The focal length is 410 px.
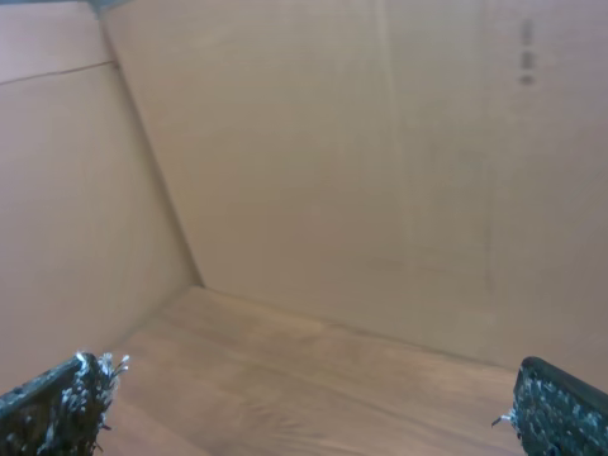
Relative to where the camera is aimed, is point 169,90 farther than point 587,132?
Yes

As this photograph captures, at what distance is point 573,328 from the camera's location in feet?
2.081

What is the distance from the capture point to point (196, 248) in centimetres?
119.2

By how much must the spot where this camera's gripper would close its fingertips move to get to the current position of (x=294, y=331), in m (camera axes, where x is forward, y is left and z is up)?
(0.896, 0.025, -0.214)

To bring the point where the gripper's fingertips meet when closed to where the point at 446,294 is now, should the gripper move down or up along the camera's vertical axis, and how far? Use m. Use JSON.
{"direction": "down", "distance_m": 0.088}

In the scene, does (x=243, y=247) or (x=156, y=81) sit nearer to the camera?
(x=156, y=81)

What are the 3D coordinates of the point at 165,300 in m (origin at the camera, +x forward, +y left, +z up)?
(1.236, 0.412, -0.217)

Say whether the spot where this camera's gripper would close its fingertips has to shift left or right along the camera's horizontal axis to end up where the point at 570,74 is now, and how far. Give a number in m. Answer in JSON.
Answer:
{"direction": "right", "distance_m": 0.319}

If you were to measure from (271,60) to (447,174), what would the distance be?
1.200 feet

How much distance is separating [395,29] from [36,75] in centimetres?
78.8

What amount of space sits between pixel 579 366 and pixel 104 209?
1078 millimetres

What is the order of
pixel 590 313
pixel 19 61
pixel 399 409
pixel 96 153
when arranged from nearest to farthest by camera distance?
pixel 590 313, pixel 399 409, pixel 19 61, pixel 96 153

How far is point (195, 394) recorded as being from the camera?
0.884m

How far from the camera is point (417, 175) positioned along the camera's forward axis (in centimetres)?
66.8

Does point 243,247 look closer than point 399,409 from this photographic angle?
No

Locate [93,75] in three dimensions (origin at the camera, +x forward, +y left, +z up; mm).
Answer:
(996, 506, 367)

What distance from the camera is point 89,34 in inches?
38.51

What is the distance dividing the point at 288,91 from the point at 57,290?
73.3cm

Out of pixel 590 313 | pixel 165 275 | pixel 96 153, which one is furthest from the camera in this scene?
pixel 165 275

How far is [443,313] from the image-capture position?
772 millimetres

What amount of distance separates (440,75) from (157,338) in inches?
36.60

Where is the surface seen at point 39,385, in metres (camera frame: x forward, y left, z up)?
(0.076, 0.048, -0.029)

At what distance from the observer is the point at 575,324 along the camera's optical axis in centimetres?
62.8

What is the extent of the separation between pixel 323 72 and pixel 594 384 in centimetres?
68.2

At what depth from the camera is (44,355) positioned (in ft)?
3.243

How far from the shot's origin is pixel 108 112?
3.395ft

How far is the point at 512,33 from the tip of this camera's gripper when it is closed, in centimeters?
54.8
